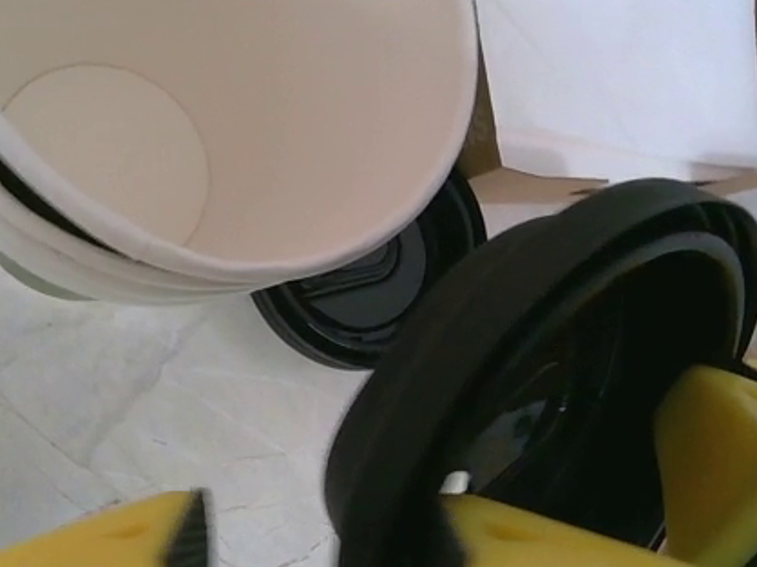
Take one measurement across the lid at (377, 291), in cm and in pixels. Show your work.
True size ~ 8.6 cm
Edge pixels: (289, 345), (483, 227)
Size in pixels = sqrt((483 - 289)**2 + (345 - 227)**2) = 227 px
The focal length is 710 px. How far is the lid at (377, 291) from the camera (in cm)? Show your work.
Distance from the camera = focal length * true size / size in pixels = 710 * 8.6 / 227 = 26.9 cm
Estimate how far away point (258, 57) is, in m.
0.168
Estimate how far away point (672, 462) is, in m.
0.126
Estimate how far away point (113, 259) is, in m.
0.108
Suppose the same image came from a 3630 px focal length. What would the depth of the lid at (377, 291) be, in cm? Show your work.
Distance from the camera = focal length * true size / size in pixels = 3630 * 8.6 / 227 = 137.5 cm
